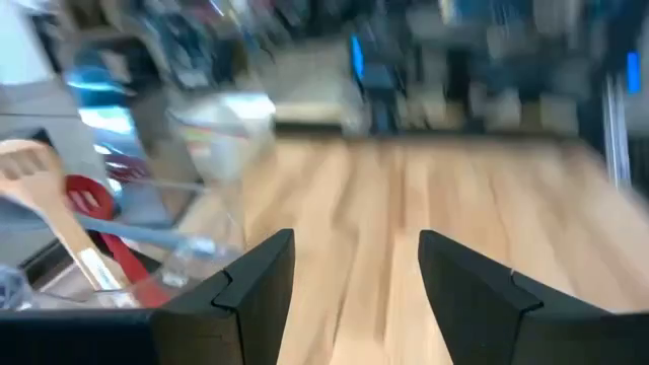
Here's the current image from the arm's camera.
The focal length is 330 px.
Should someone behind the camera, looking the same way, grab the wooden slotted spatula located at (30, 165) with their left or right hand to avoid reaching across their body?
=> Left
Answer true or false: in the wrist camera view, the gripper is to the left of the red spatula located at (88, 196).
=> False
